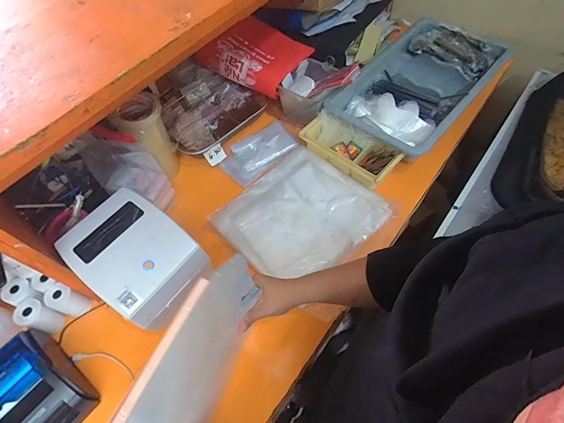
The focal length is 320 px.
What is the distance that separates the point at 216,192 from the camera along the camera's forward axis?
84.4cm

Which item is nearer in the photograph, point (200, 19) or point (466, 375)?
point (466, 375)

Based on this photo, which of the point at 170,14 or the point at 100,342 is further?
the point at 100,342

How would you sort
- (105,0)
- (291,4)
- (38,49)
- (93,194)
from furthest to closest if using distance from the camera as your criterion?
(291,4), (93,194), (105,0), (38,49)

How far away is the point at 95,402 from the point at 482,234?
2.148ft

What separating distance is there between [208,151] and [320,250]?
38.4 centimetres

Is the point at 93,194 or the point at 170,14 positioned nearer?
the point at 170,14

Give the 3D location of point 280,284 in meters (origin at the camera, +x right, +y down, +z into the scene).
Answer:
(-0.002, 0.120, 0.532)

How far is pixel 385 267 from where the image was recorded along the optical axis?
501mm

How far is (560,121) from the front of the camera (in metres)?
0.764

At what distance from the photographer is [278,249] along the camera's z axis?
0.679 m

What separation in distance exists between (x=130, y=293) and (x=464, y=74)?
980 millimetres

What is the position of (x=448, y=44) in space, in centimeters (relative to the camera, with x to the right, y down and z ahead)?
(46.8, -47.2, 90.7)

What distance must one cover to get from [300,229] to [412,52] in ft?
2.145

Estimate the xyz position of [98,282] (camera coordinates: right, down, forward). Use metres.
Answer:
(-0.307, 0.120, 0.539)

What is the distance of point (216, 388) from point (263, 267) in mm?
250

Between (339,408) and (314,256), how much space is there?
0.381m

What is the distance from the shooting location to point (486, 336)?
19.2 cm

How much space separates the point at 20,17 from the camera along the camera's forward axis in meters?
0.524

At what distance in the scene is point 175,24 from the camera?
489 millimetres

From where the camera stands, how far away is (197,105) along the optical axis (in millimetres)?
911

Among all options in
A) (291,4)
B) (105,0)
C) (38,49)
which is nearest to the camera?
(38,49)

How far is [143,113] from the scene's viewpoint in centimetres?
70.3
